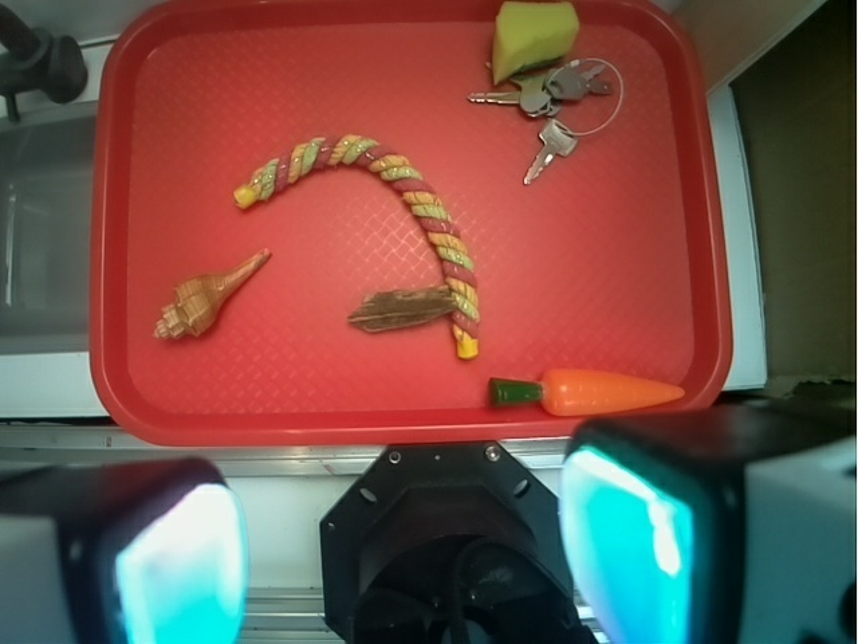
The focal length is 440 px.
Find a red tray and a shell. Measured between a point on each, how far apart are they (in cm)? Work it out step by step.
Red tray: at (136, 389), depth ≈ 27.6 cm
Shell: at (205, 302), depth ≈ 25.9 cm
Difference in the image plane ≈ 7.7 cm
Depth difference = 27.6 − 25.9 = 1.7 cm
Distance = √(difference in the image plane² + depth difference²) = √(7.7² + 1.7²) = 7.9 cm
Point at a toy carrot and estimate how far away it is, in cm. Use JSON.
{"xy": [590, 392], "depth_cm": 26.8}
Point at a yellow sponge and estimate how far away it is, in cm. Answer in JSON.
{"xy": [535, 35], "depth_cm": 26.6}
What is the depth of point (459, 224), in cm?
29.0
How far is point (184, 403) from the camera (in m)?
0.277
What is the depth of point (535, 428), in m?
0.267
